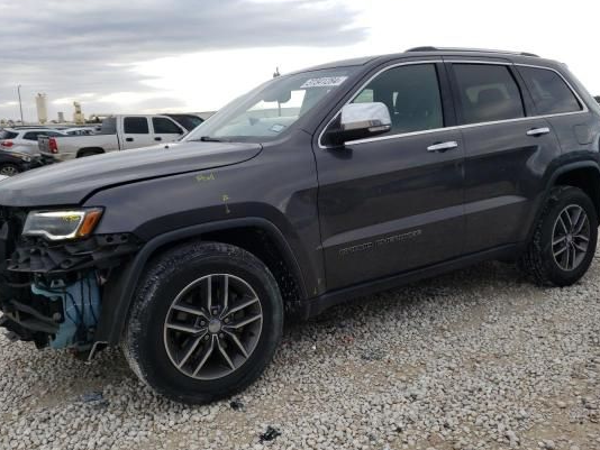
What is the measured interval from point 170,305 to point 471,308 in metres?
2.49

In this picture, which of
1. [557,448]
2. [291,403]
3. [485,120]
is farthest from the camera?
[485,120]

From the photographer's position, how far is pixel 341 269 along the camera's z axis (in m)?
3.51

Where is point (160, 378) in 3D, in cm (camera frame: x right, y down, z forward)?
(-71, 78, 295)

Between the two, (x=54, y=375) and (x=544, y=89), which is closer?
(x=54, y=375)

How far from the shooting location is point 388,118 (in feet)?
11.1

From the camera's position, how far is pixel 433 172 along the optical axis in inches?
151

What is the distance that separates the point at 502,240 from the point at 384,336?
120 cm

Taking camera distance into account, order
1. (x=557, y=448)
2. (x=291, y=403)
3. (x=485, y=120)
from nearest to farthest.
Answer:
1. (x=557, y=448)
2. (x=291, y=403)
3. (x=485, y=120)

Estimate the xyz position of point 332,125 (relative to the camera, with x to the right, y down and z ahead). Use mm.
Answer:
(190, -593, 3484)

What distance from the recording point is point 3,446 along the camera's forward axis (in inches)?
112

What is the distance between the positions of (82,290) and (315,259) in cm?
127

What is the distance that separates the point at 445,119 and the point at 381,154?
70cm

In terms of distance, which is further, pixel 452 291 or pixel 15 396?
pixel 452 291

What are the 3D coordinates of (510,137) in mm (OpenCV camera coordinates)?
(1538, -640, 4283)

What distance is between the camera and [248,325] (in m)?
3.24

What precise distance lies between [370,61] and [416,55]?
377 mm

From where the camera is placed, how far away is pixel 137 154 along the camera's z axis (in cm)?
342

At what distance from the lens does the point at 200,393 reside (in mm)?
3066

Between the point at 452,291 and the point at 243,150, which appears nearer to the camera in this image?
the point at 243,150

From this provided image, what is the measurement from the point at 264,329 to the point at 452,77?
2232 millimetres

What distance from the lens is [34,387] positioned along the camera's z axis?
3424 millimetres

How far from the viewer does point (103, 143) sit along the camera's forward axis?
16519 mm
